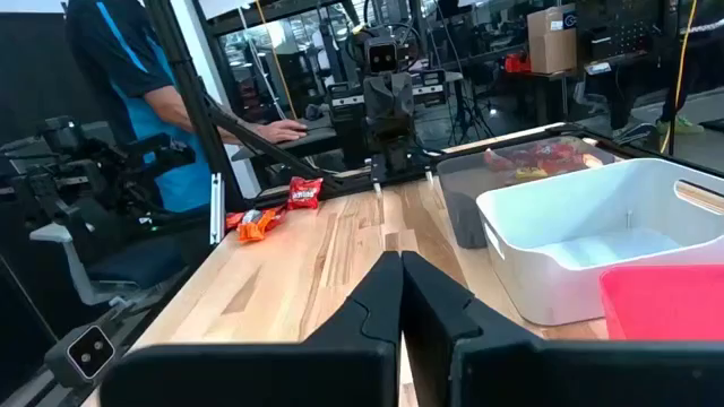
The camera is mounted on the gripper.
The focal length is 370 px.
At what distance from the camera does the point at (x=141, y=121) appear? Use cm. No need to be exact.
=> 100 cm.
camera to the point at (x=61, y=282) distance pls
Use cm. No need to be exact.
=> 205 cm.
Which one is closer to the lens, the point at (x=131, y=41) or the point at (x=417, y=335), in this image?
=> The point at (x=417, y=335).
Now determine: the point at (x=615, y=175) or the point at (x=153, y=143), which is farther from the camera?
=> The point at (x=153, y=143).
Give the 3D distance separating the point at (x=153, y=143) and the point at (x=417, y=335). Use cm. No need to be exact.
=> 88 cm.
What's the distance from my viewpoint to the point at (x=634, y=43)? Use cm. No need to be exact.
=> 203 cm.
